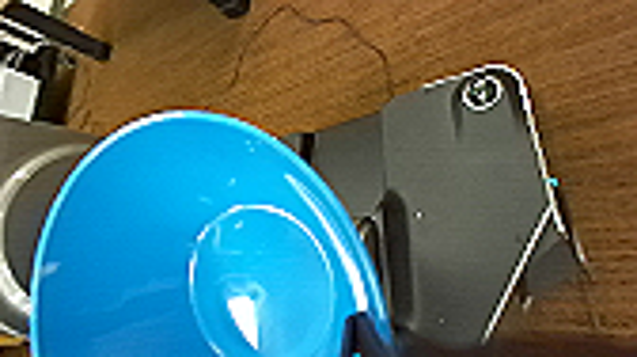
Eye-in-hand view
1. From the camera's point of view, which is nearer: the surface at (263, 39) or the surface at (145, 256)?
surface at (145, 256)
2. What is the depth value of the blue bowl seen at (199, 244)? Report lengths in mm. Just the number.
210
3. What is the distance between the camera and the surface at (616, 85)? Report lengths in mm. Just the number.
559
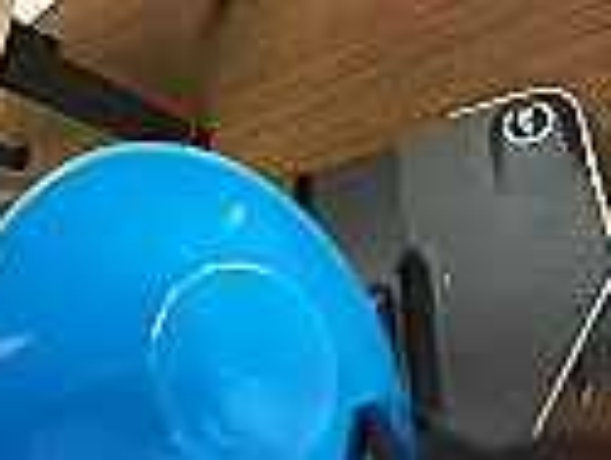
4. From the camera's point of view, which is nearer: the blue bowl seen at (163, 315) or the surface at (549, 115)?
blue bowl seen at (163, 315)
5. What is the depth value of the surface at (603, 256)? Report lengths in mm. Just the number.
441
6. What is the distance between the camera and the surface at (393, 266)? Report lengths in mm. Just the number.
551
